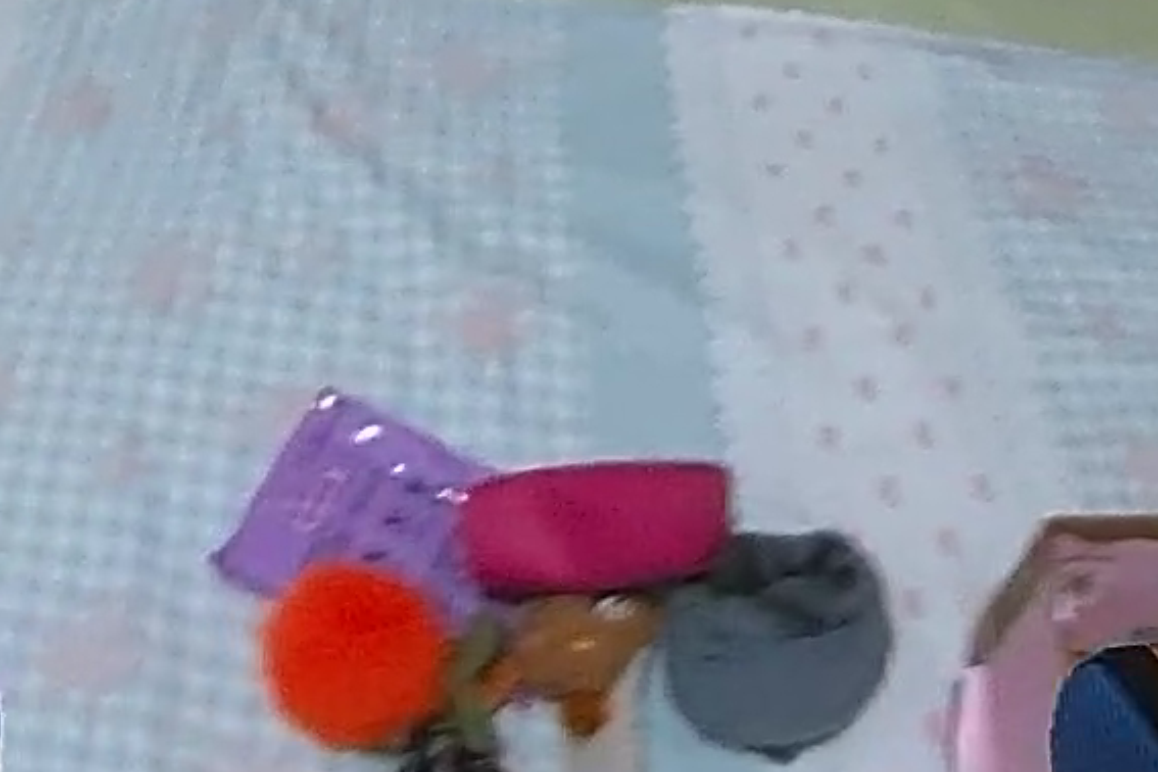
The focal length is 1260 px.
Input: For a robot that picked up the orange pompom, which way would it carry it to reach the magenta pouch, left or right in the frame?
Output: right
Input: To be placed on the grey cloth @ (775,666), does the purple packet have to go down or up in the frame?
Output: down
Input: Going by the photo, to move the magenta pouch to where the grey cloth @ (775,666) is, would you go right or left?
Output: right
